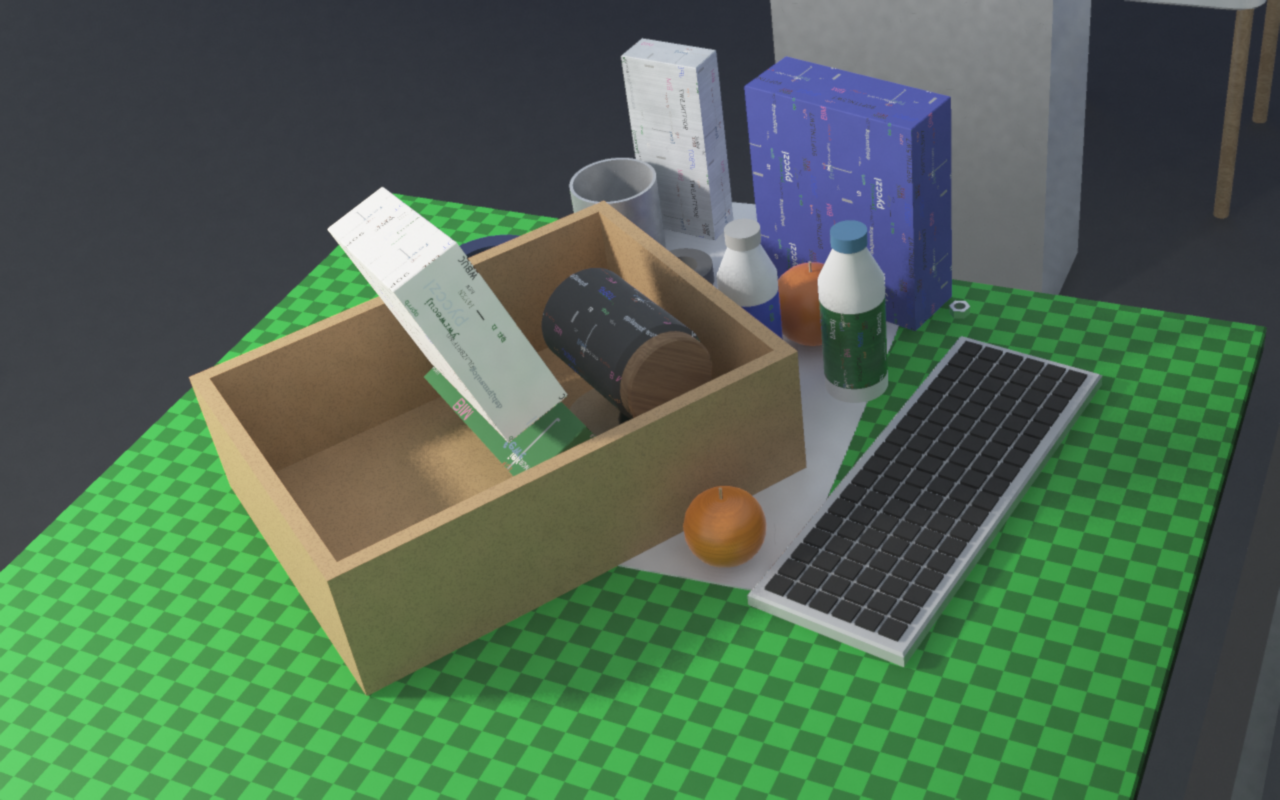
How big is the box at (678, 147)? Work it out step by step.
True span ≈ 19.5 cm
Endpoints: (667, 43), (687, 233)
Apparent span = √((687 - 667)² + (233 - 43)²) = 191 px
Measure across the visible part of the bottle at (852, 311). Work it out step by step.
True span ≈ 5.3 cm
Endpoints: (820, 312), (885, 310)
Apparent span = √((885 - 820)² + (312 - 310)²) = 65 px
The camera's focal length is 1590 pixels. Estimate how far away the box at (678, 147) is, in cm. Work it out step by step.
Distance from the camera = focal length · true span / apparent span = 1590 · 19.5 / 191 = 162.3 cm
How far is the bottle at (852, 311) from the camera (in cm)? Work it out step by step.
Distance from the camera = focal length · true span / apparent span = 1590 · 5.3 / 65 = 129.6 cm
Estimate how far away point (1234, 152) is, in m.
2.976
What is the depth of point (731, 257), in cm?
132.9
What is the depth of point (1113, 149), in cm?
330.7
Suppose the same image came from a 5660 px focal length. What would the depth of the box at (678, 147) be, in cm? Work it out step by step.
Distance from the camera = focal length · true span / apparent span = 5660 · 19.5 / 191 = 577.9 cm
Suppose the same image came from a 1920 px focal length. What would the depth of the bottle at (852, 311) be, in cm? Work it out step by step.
Distance from the camera = focal length · true span / apparent span = 1920 · 5.3 / 65 = 156.6 cm
